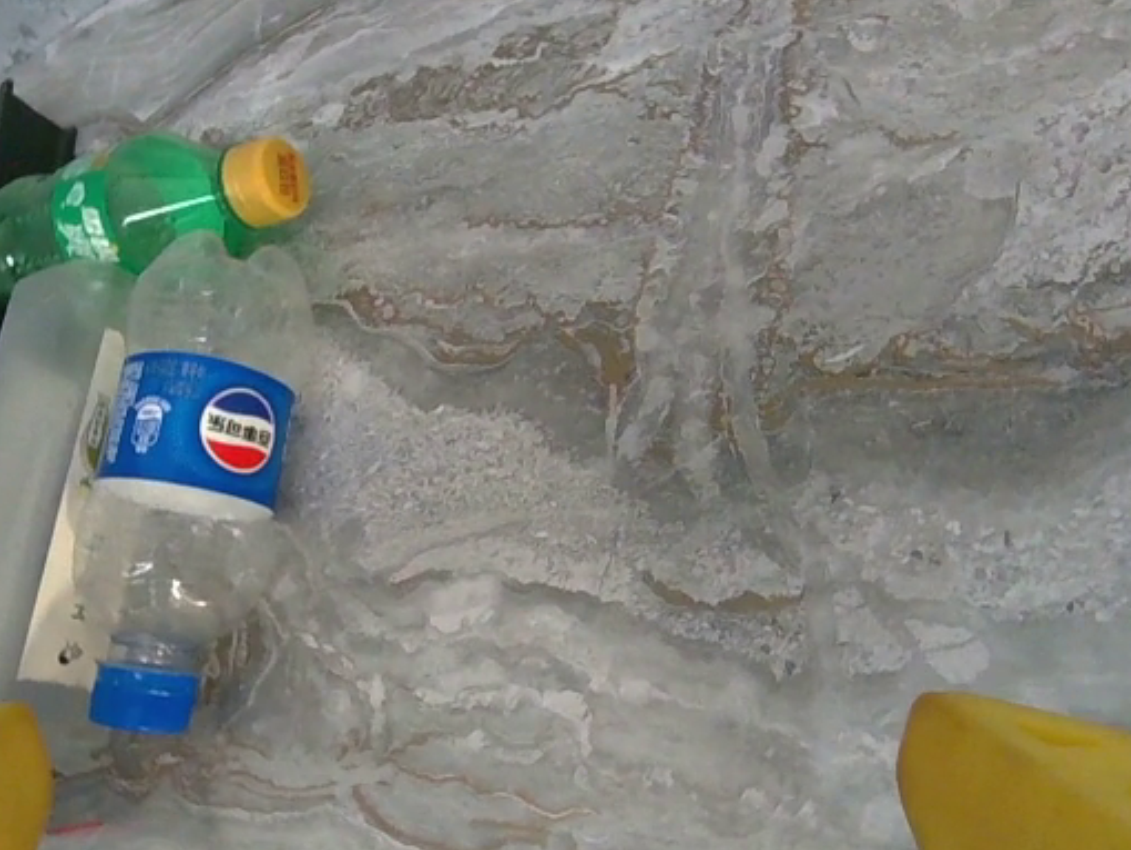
Toward the Pepsi bottle located at (176, 558), the labelled green plastic bottle located at (116, 205) must move in the image in this vertical direction: down.
Answer: to be horizontally centred in the photo, the Pepsi bottle located at (176, 558) moves right.
